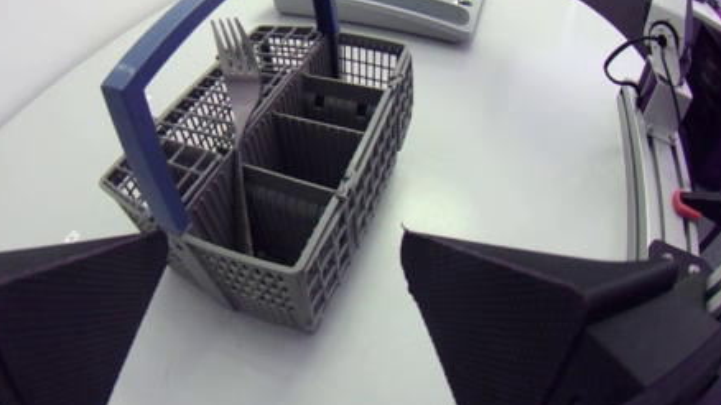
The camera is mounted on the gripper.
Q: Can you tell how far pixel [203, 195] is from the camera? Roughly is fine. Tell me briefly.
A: Maybe 199 mm.
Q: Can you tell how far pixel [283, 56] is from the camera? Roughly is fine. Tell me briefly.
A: Maybe 283 mm.
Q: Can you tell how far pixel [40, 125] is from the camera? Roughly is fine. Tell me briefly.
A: Maybe 412 mm.
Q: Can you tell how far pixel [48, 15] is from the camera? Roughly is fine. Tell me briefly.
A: Maybe 425 mm.
